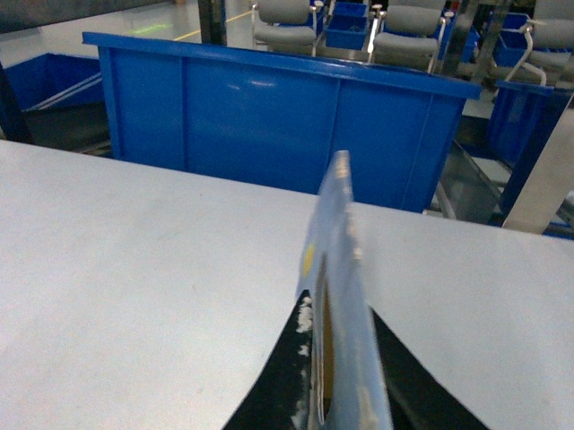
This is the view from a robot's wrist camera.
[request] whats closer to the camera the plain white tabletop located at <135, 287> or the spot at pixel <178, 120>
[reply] the plain white tabletop located at <135, 287>
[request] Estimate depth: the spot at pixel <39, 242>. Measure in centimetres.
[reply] 30.7 centimetres
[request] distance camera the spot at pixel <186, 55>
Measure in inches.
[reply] 16.2 inches
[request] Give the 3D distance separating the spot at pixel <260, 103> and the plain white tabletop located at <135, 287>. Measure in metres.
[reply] 0.254 metres
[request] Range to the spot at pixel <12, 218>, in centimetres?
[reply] 33.2 centimetres
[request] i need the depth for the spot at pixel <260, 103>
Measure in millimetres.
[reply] 422 millimetres
